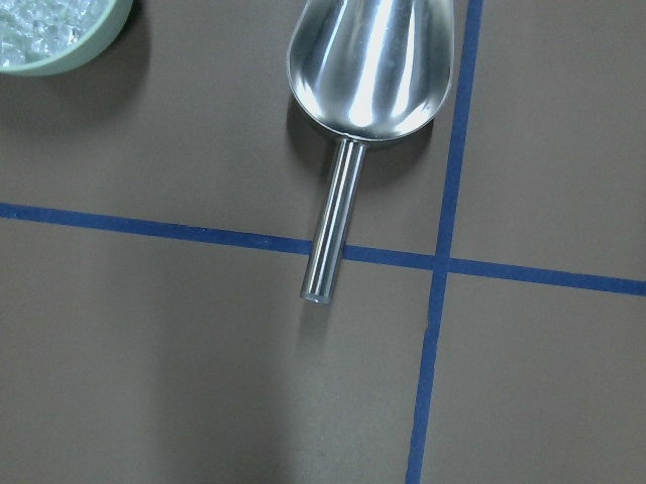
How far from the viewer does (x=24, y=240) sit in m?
0.311

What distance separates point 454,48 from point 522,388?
231 mm

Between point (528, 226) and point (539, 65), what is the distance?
10.7 centimetres

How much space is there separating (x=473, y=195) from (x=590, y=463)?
7.76 inches

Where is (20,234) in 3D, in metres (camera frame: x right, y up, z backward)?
(-0.203, 0.004, -0.311)

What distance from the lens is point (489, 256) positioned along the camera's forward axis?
311mm

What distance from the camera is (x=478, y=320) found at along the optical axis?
31.1 cm

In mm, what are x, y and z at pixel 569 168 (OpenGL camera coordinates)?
(163, 48, -310)

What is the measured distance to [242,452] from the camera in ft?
1.027

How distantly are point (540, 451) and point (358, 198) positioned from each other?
0.209 metres

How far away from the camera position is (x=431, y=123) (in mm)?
309

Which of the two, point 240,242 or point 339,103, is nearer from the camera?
point 339,103

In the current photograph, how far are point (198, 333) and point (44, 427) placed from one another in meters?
0.122

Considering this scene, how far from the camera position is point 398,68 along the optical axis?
0.286 metres

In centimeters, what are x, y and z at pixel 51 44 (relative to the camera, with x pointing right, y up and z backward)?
(-16.1, 11.6, -27.4)

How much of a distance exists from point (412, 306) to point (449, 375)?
2.08 inches

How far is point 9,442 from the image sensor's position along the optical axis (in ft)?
1.027

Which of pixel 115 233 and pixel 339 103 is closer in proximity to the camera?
pixel 339 103

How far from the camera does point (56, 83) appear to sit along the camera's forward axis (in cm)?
31.0

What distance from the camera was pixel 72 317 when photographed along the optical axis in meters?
0.312
